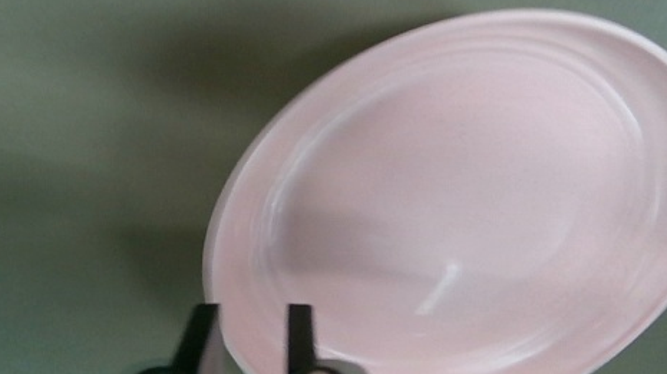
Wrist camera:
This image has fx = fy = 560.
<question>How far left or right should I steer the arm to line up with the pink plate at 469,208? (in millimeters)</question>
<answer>right by 88</answer>
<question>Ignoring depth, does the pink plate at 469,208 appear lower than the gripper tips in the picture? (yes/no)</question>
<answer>No.</answer>
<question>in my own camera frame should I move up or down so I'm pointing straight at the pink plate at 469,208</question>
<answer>up</answer>
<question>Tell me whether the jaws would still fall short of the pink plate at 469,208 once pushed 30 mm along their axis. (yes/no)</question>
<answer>Yes.</answer>
